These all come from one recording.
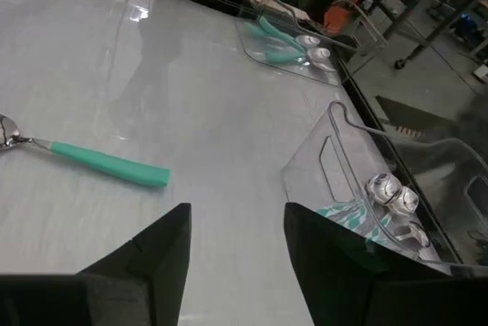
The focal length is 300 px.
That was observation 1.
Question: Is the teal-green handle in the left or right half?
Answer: Left

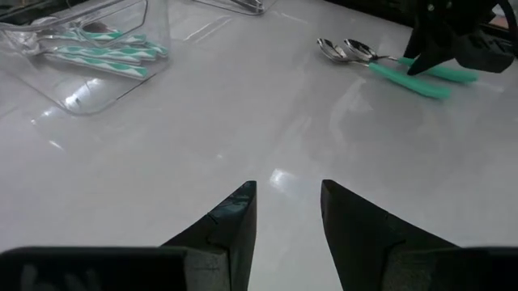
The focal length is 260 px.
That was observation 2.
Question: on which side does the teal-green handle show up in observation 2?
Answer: Right

